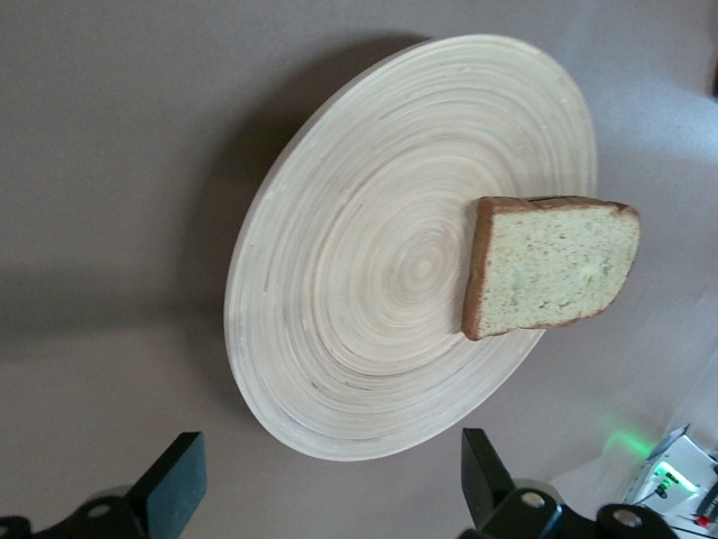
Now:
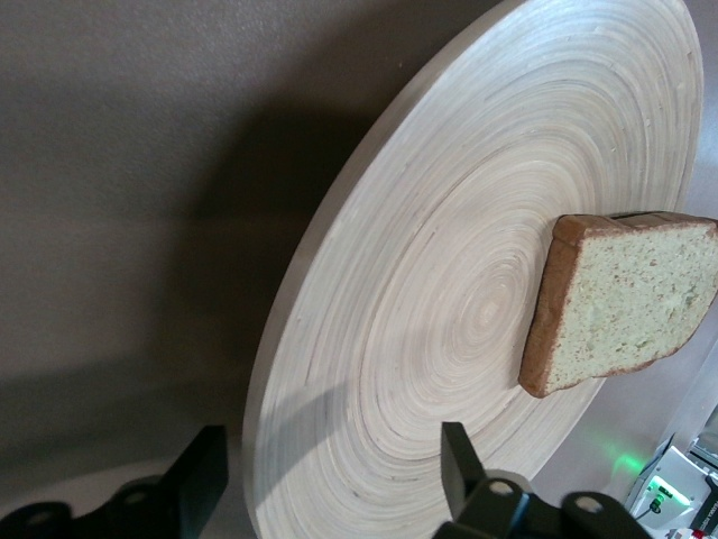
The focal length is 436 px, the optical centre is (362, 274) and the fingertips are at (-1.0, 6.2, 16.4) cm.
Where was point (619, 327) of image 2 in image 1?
[539, 287]
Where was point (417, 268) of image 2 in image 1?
[352, 228]
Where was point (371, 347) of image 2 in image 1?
[320, 279]
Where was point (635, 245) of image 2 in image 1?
[542, 221]
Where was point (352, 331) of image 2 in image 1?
[301, 264]
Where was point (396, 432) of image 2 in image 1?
[348, 349]
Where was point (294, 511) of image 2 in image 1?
[261, 375]
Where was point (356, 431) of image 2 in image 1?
[312, 338]
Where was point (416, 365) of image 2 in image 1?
[361, 300]
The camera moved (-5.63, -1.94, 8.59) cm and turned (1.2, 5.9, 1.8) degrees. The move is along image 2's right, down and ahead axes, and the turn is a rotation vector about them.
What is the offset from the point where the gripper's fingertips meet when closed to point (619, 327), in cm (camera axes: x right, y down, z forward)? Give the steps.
Match in image 1: (539, 287)
Lens distortion: small
Corrected for the turn = (539, 287) rotated by (-1.2, -5.9, -1.8) degrees = (489, 291)
Parallax in x = 489 - 619 = -130 px
Pixels from centre = 489 - 362 = 127 px
Depth = (focal length * move right - pixels from centre * move ahead) / parallax = (436 * (-5.63) - 127 * 8.59) / (-130) = (-2454.68 - 1090.93) / (-130) = -3545.61 / (-130) = 27.3 cm
Right of the camera ~ 16.3 cm
Down from the camera ~ 3.3 cm
Offset = (right, down, depth) - fingertips = (16.3, 3.3, 27.3) - (-1.0, 6.2, 16.4) = (17.3, -2.9, 10.9) cm
Between the fingers? no
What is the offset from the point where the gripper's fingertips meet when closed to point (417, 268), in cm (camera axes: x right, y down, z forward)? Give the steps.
Match in image 1: (352, 228)
Lens distortion: small
Corrected for the turn = (352, 228) rotated by (-1.2, -5.9, -1.8) degrees = (306, 238)
Parallax in x = 306 - 417 = -111 px
Pixels from centre = 306 - 362 = -56 px
Depth = (focal length * move right - pixels from centre * move ahead) / parallax = (436 * (-5.63) - (-56) * 8.59) / (-111) = (-2454.68 - (-481.04)) / (-111) = -1973.64 / (-111) = 17.8 cm
Right of the camera = (x - centre x) * depth / focal length = (417 - 362) * 17.8 / 436 = 2.2 cm
Down from the camera = (y - centre y) * depth / focal length = (268 - 274) * 17.8 / 436 = -0.2 cm
Offset = (right, down, depth) - fingertips = (2.2, -0.2, 17.8) - (-1.0, 6.2, 16.4) = (3.2, -6.4, 1.4) cm
Between the fingers? no
